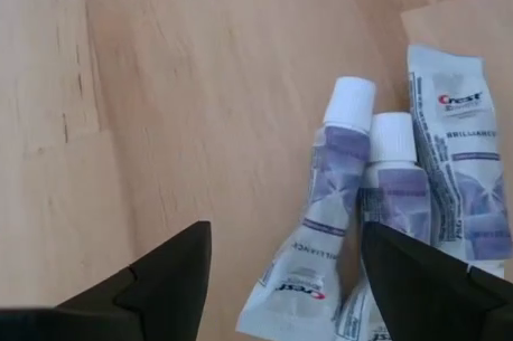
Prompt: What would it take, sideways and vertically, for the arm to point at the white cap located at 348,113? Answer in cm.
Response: Right: 2.3cm; up: 3.3cm.

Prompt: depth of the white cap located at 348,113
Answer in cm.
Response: Roughly 12.9cm.

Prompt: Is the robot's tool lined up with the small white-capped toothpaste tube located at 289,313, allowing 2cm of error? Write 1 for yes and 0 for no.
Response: 0

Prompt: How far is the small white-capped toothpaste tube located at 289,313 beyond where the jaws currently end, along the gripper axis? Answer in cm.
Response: Roughly 1.0cm.

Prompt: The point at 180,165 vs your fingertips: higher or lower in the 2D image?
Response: Higher.

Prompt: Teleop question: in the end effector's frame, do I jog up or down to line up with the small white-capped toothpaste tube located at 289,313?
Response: Down.

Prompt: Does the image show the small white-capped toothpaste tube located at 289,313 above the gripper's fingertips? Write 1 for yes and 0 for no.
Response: 0.

